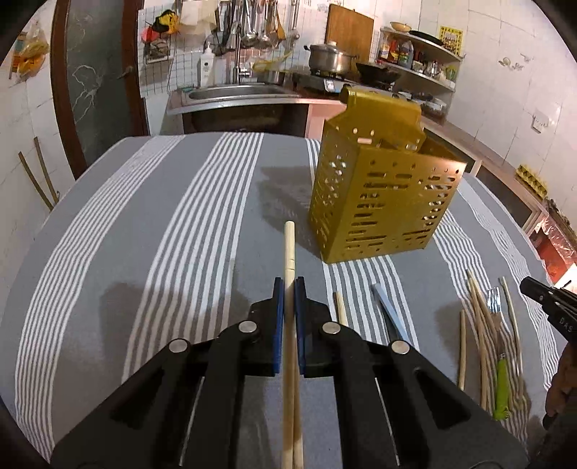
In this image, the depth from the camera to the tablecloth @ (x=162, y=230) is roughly 0.233 m.
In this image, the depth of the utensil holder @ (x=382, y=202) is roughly 0.186 m.
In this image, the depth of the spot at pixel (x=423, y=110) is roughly 1.363 m.
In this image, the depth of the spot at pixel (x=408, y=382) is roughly 0.047 m.
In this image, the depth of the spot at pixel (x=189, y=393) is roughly 0.052 m.
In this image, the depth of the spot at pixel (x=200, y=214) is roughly 0.259 m.
